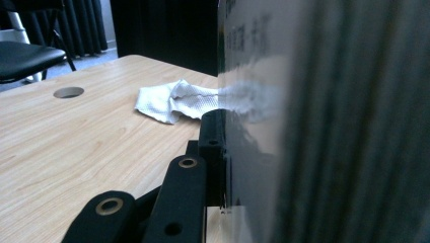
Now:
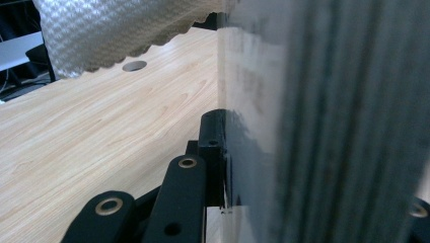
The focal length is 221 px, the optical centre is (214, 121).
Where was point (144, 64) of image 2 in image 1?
[81, 91]
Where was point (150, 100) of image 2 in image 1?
[82, 134]
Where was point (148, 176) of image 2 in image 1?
[66, 228]
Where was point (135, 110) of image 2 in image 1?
[62, 145]
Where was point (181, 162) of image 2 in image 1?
on the gripper
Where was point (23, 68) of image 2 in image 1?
out of view
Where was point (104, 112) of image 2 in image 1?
[21, 147]
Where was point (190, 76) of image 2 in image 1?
[131, 108]
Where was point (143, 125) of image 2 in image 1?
[69, 163]
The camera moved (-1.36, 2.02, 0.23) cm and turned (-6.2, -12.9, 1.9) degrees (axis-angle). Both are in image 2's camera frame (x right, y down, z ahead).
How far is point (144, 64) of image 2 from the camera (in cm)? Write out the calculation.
Same point in image 1: (81, 91)
Lens distortion: small
Corrected for the turn = (81, 91) rotated by (6.2, 12.9, -1.9) degrees = (139, 74)
Parallax in y = 74 − 64 = 10 px
Pixels from centre = 74 − 121 = -47 px
Depth = (focal length × move down − pixels from centre × move ahead) / parallax = (221 × 2.02 − (-47) × 0.23) / 10 = (446.42 − (-10.81)) / 10 = 457.23 / 10 = 45.7 cm
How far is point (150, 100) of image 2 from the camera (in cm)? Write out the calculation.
Same point in image 1: (82, 134)
Lens distortion: small
Corrected for the turn = (82, 134) rotated by (6.2, 12.9, -1.9) degrees = (143, 113)
Parallax in y = 113 − 100 = 13 px
Pixels from centre = 113 − 121 = -8 px
Depth = (focal length × move down − pixels from centre × move ahead) / parallax = (221 × 2.02 − (-8) × 0.23) / 13 = (446.42 − (-1.84)) / 13 = 448.26 / 13 = 34.5 cm
